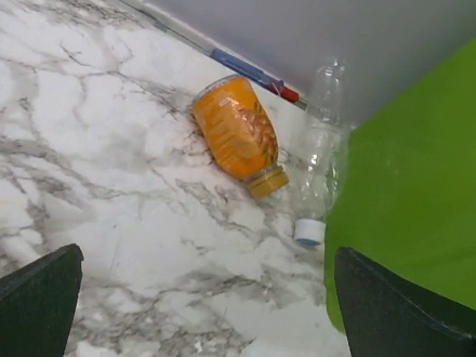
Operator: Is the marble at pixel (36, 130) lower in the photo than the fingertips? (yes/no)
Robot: no
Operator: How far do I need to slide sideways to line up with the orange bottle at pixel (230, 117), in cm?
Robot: right: 1.1 cm
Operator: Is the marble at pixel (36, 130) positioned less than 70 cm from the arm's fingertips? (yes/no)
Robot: yes
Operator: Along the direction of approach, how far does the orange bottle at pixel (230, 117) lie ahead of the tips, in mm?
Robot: ~231 mm
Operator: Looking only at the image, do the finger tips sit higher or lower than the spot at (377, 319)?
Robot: higher
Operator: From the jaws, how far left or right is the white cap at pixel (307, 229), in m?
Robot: right: 0.089 m
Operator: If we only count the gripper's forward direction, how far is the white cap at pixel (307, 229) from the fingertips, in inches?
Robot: ~6.8 in
